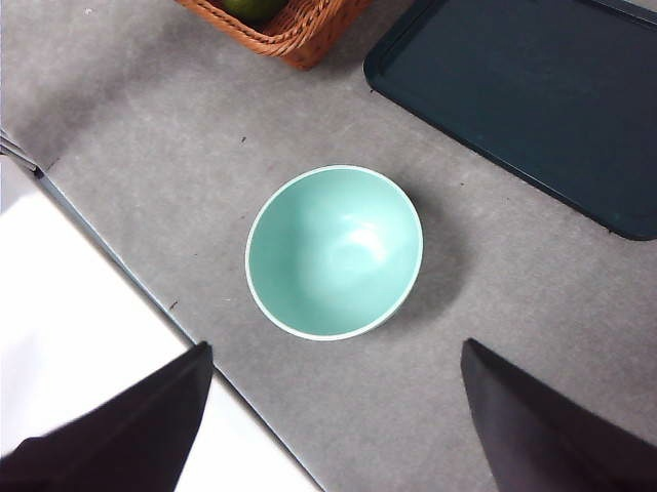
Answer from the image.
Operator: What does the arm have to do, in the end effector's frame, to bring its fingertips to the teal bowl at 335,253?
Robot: 0.002 m left; 0.061 m down; 0.220 m forward
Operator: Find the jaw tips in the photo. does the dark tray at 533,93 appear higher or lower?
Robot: higher
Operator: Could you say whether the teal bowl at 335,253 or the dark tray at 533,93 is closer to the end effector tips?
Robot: teal bowl
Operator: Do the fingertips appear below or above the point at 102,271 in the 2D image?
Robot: below
